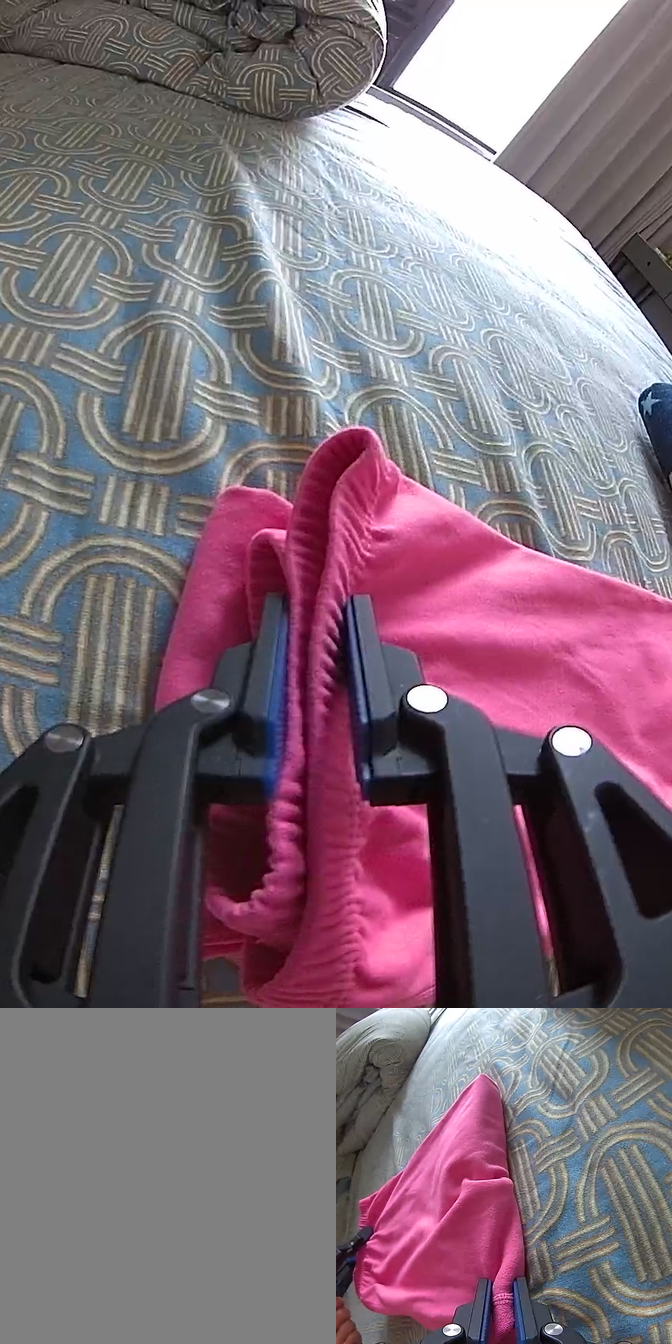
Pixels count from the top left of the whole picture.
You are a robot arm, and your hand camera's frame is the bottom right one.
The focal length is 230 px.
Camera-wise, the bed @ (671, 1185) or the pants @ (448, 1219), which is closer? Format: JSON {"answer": "bed"}
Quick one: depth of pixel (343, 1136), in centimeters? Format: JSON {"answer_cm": 91.6}
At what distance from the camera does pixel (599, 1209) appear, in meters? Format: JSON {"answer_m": 0.107}
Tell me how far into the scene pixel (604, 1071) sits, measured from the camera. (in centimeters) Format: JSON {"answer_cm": 13.0}
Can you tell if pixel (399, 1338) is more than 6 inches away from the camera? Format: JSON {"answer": true}
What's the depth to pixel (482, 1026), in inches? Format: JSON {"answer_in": 13.0}
